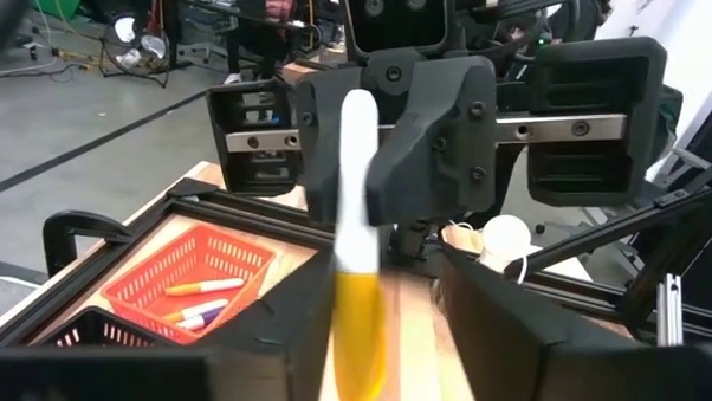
What is the distance between the point at <535, 181> and the orange basket at <201, 271>, measured point to point?
Answer: 17.1in
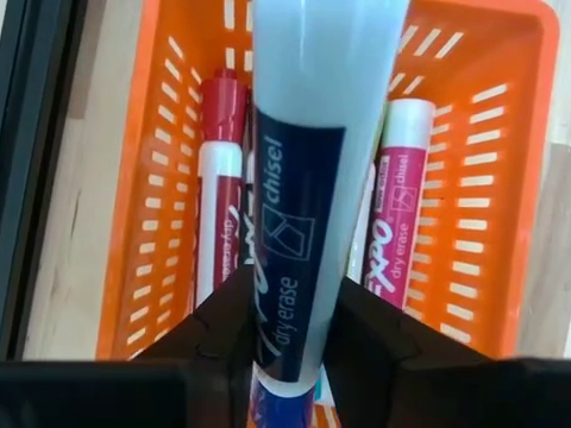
What is the distance between the blue marker at <299, 178> and the point at <0, 322>, measured point to point?
Answer: 5.7in
